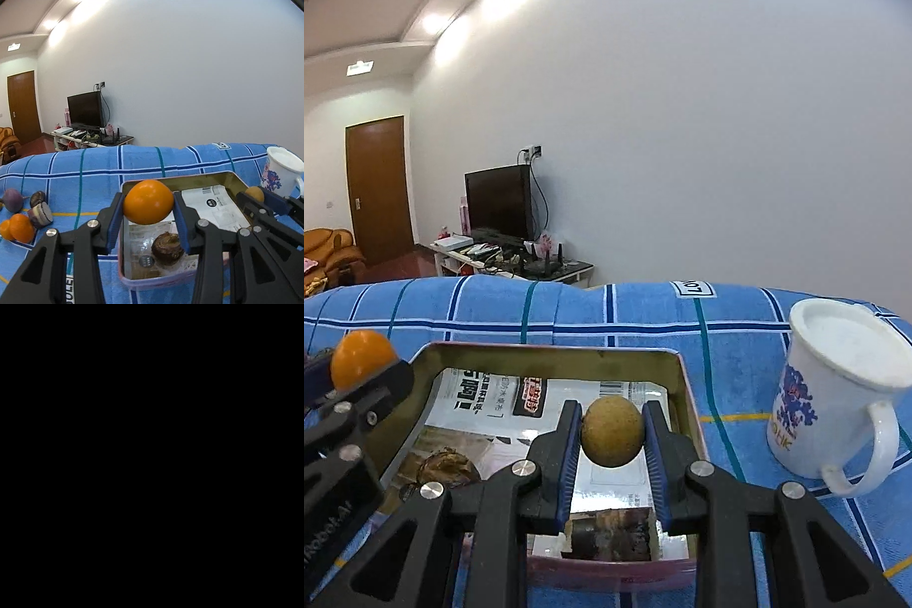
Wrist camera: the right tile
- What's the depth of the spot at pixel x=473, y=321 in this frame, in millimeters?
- 268 millimeters
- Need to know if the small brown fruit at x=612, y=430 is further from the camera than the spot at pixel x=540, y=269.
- no
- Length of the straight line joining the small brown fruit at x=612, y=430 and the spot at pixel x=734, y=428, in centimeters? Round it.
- 15 centimeters
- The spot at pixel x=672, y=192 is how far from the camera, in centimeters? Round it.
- 119 centimeters
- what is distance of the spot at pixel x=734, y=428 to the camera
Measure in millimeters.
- 204 millimeters
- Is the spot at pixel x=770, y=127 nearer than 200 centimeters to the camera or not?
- yes
